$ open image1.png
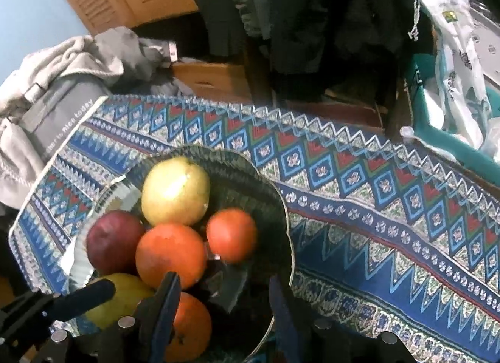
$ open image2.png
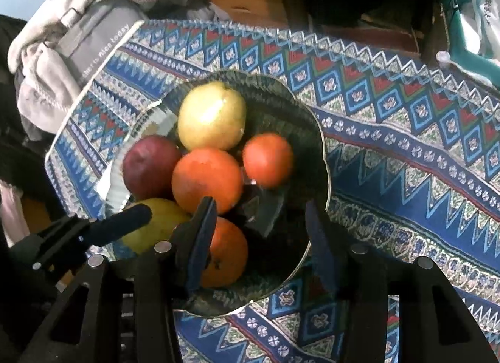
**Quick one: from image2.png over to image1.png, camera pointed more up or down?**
Up.

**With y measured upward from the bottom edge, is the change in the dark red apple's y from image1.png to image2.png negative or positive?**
Positive.

